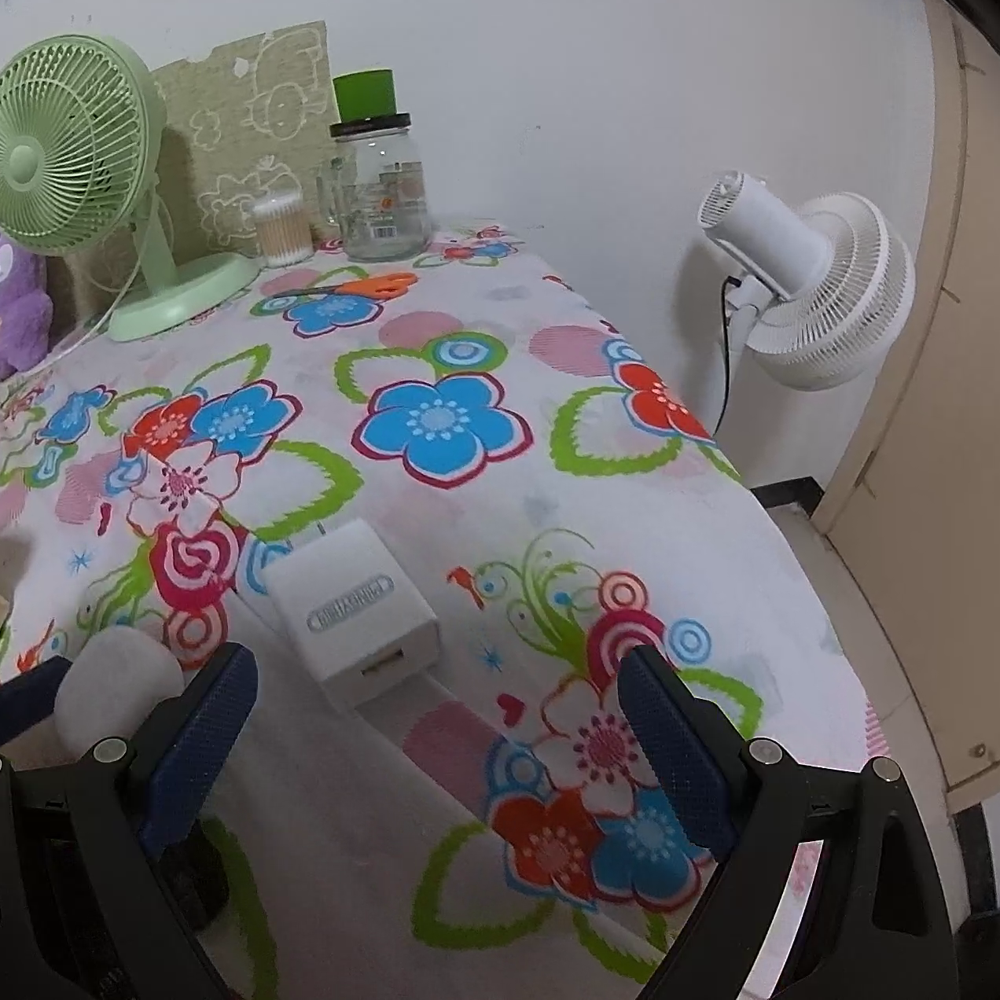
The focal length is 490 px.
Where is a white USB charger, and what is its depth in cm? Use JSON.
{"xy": [354, 619], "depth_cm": 12.8}
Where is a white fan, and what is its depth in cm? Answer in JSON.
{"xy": [810, 285], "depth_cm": 38.2}
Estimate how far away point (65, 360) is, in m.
0.384
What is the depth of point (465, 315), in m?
0.299
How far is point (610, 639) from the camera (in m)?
0.141
